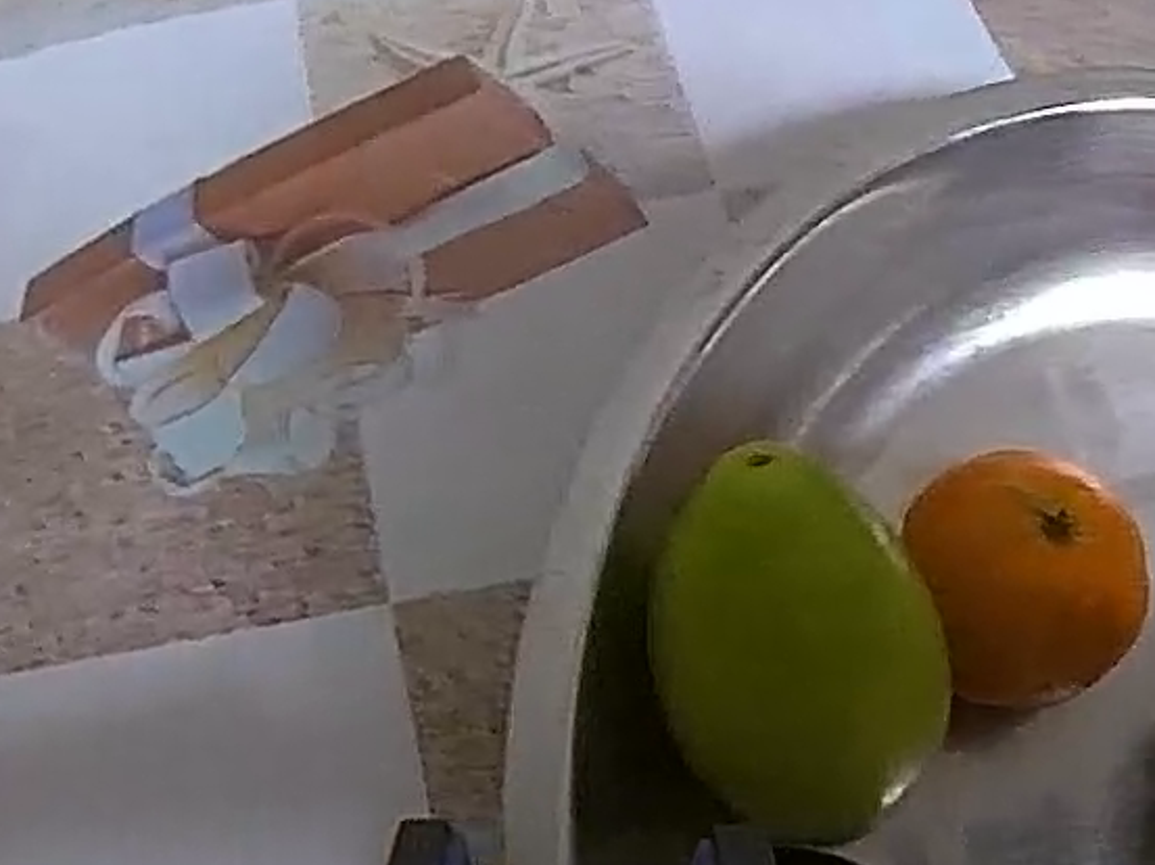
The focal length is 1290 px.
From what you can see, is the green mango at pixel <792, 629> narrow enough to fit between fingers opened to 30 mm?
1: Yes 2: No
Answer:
2: No
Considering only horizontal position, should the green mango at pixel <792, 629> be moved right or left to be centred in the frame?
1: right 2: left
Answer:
2: left
